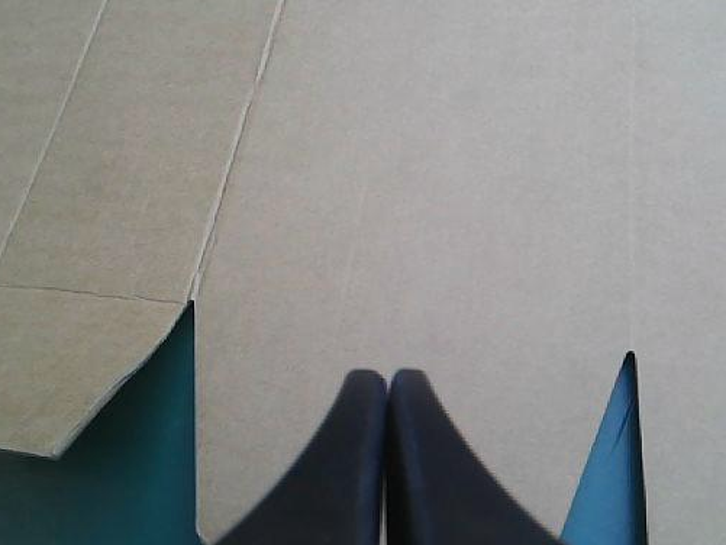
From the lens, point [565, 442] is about 10.8 inches away.
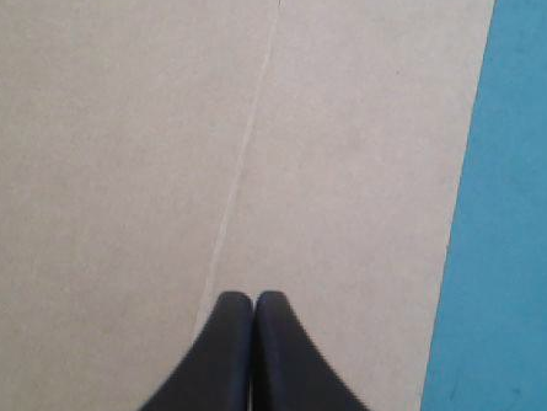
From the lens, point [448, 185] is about 11.2 inches away.
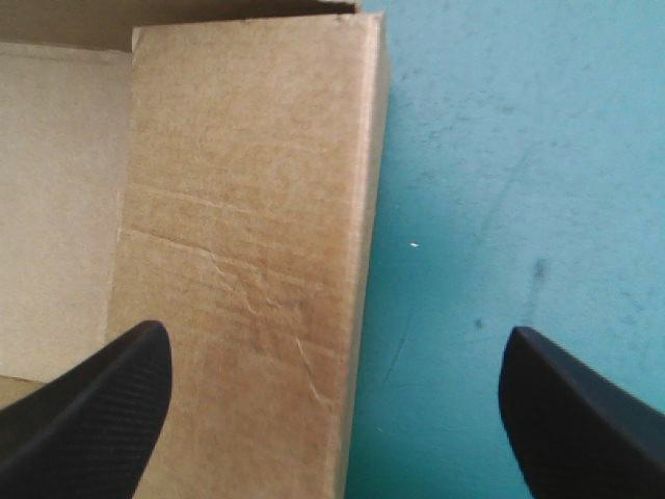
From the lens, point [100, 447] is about 3.5 inches away.
